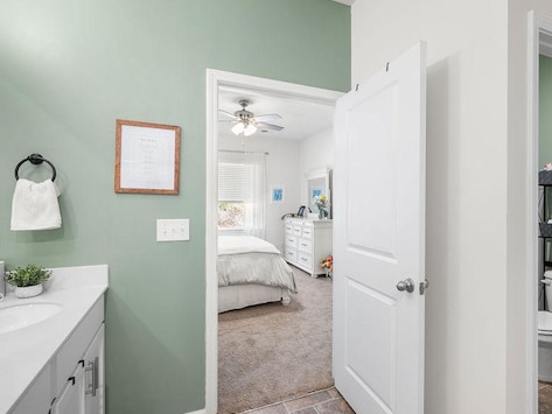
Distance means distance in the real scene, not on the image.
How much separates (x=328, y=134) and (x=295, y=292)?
9.82ft

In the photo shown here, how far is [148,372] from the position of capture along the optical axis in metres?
1.83

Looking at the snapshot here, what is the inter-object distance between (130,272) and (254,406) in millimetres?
1134

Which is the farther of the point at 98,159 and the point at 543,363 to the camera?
the point at 543,363

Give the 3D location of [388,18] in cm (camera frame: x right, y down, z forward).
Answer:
(67, -111, 185)

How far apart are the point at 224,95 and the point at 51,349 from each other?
3.61 meters

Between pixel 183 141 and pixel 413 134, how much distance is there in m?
1.23

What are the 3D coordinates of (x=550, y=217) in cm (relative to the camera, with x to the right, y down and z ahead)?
(241, 9, 259)

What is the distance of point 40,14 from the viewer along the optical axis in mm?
1693

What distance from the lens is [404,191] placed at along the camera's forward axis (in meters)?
1.43

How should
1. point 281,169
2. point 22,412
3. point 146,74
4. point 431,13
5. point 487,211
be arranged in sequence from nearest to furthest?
1. point 22,412
2. point 487,211
3. point 431,13
4. point 146,74
5. point 281,169

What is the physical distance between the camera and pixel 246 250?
394cm

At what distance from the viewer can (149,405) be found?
5.99 feet

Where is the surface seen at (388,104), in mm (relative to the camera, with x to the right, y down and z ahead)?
(569, -514, 1576)

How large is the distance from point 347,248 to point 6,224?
174 cm

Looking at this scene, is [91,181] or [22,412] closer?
[22,412]

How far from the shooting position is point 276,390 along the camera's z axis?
218cm

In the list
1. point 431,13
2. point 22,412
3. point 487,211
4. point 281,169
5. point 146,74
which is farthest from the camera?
point 281,169

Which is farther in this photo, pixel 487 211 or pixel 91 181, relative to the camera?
pixel 91 181

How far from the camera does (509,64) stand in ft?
3.79

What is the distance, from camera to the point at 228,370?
8.12ft

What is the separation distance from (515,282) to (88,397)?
1.79 m

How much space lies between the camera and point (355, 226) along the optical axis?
1.86 meters
